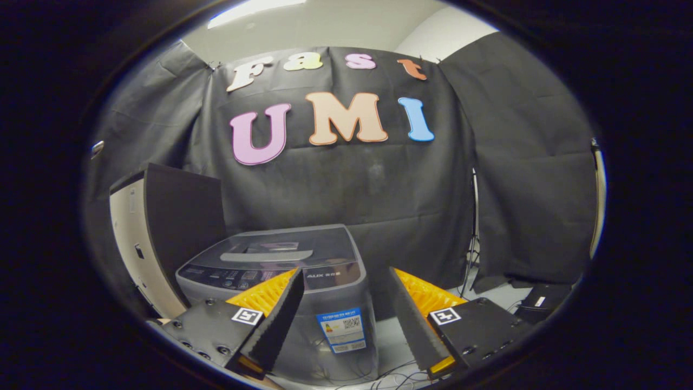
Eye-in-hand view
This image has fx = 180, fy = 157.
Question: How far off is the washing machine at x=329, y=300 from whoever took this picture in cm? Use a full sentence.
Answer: Seen from the camera, the washing machine at x=329, y=300 lies at a depth of 18.7 cm.

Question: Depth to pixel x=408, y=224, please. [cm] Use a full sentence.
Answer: The camera depth at pixel x=408, y=224 is 73.2 cm.

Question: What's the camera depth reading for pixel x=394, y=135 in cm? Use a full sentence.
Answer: The distance from the camera to pixel x=394, y=135 is 71.4 cm.

